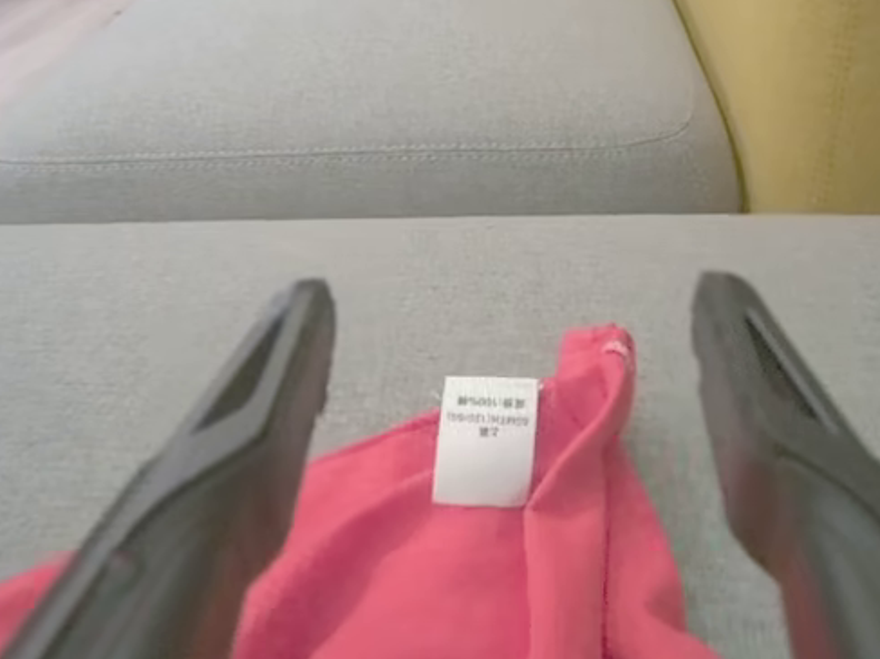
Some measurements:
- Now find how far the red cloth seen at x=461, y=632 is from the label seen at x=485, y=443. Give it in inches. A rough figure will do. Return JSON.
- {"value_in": 2}
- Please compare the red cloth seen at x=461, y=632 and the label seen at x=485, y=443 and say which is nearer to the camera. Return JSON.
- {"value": "red cloth"}
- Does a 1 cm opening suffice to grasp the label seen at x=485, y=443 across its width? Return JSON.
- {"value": false}
